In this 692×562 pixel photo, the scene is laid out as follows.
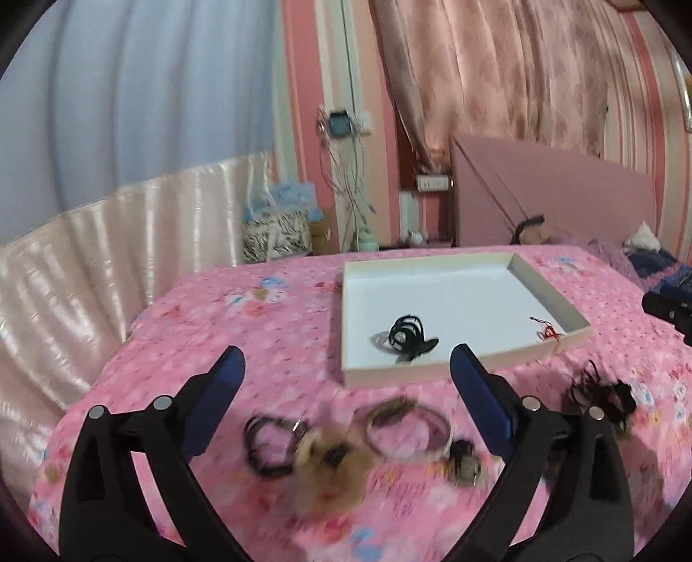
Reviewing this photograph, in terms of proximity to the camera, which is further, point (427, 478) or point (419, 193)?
point (419, 193)

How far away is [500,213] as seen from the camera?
3.321 feet

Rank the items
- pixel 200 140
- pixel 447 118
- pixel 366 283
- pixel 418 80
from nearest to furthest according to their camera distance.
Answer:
pixel 366 283, pixel 200 140, pixel 418 80, pixel 447 118

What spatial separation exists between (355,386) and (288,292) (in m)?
0.222

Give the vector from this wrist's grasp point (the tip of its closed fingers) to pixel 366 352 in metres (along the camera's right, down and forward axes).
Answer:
(0.024, 0.055, 0.174)

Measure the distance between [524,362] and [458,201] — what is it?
2.959 ft

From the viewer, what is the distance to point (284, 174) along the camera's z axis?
1100 millimetres

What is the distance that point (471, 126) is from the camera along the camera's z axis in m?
0.973

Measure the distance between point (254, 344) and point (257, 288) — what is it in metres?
0.122

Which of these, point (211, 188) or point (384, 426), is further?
point (211, 188)

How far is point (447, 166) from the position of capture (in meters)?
1.043

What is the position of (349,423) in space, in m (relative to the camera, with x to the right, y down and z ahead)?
(0.004, 0.136, 0.221)

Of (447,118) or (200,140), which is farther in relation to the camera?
(447,118)

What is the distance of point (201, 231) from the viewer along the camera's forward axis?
580 mm

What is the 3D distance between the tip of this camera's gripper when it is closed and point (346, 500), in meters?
0.139

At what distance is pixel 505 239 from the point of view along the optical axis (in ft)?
3.448

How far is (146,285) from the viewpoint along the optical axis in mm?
436

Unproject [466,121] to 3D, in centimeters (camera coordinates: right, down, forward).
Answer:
(53.0, -67.7, 94.6)

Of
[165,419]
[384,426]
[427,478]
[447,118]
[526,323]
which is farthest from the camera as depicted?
[447,118]

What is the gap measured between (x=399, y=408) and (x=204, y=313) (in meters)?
0.330

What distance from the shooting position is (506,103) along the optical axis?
86.9 cm

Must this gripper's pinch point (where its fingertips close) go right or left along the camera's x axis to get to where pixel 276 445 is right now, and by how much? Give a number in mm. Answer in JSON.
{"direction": "left", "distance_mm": 62}

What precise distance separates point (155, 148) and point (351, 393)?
0.534m

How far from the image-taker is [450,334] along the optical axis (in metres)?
0.316

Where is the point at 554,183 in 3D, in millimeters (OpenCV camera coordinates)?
(1030, -453, 965)

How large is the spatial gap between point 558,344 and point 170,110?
755 mm

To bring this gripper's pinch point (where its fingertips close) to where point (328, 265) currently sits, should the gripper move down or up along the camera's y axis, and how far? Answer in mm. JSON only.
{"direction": "up", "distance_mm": 54}
